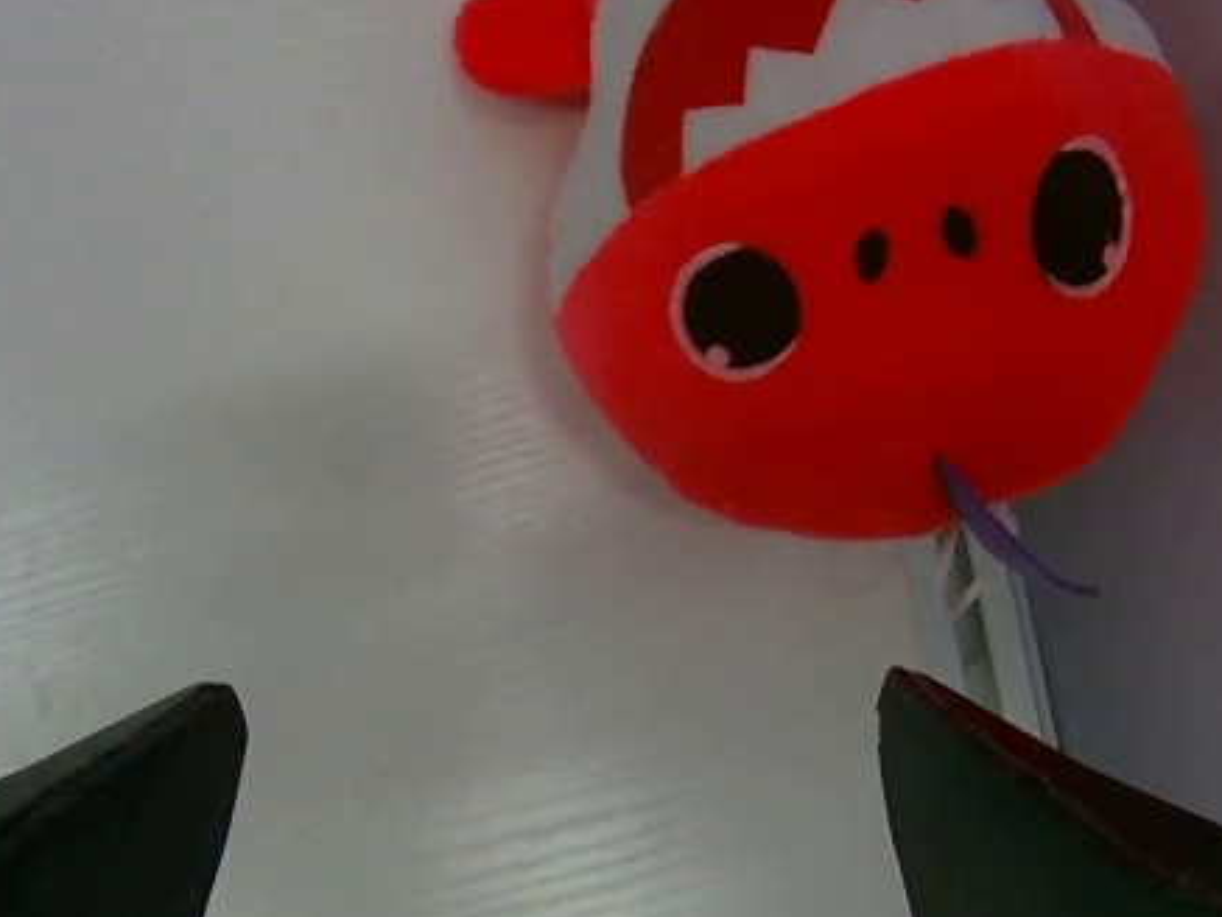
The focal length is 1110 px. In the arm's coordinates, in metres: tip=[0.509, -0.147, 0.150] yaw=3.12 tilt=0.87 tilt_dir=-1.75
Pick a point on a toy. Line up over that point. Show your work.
Toy: pixel (879, 219)
Where the gripper would land: (486, 634)
Gap right in the image: about 0.055 m
Gap up in the image: about 0.072 m
Image right, in the arm's axes = (cos(yaw), sin(yaw)) = (cos(3.12), sin(3.12)) = (-1.000, 0.022)
Image up, in the arm's axes = (-sin(yaw), cos(yaw)) = (-0.022, -1.000)
Move = gap right * image right + gap up * image up = 0.055 * (-1.000, 0.022) + 0.072 * (-0.022, -1.000) = (-0.057, -0.071) m
Target = tip + move = (0.509, -0.147) + (-0.057, -0.071) = (0.452, -0.218) m
Distance to move = sqrt((-0.057)^2 + (-0.071)^2) = 0.091 m
Lined up before the move (within 0.02 m)? 0.091 >= 0.02, so no
